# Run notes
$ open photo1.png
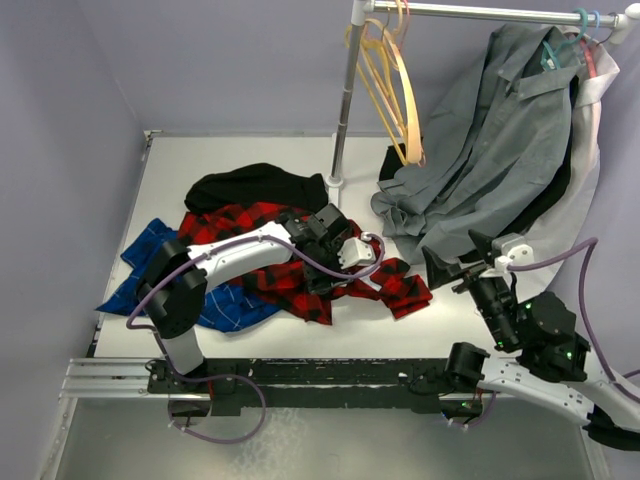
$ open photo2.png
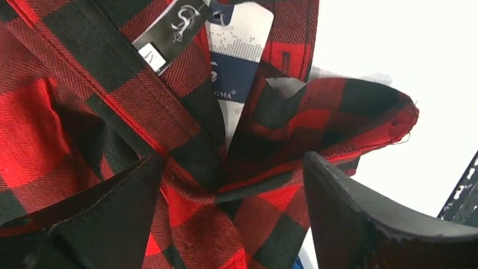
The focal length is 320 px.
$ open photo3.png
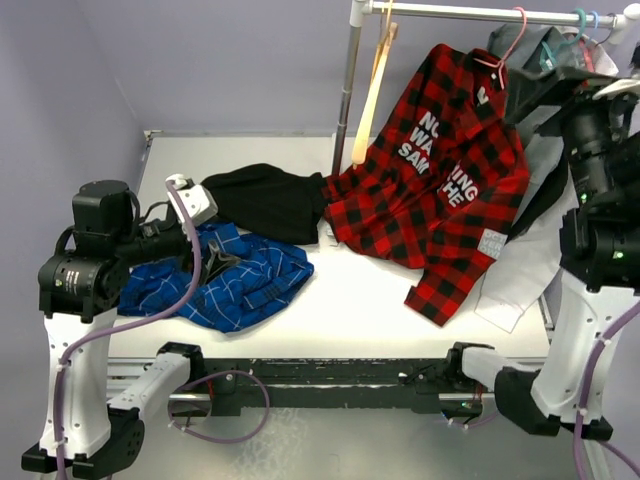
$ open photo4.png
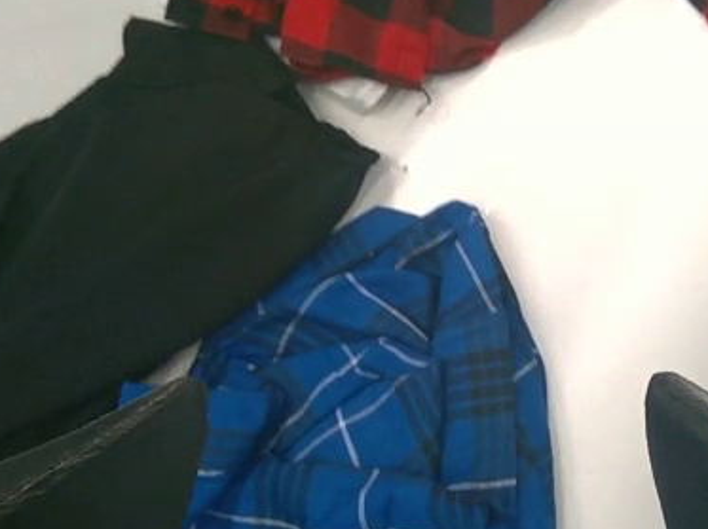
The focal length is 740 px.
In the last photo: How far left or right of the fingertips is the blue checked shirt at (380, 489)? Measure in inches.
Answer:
About 1.6 inches to the left, I think.
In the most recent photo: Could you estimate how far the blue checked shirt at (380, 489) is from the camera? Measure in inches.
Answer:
Its depth is about 16.7 inches.
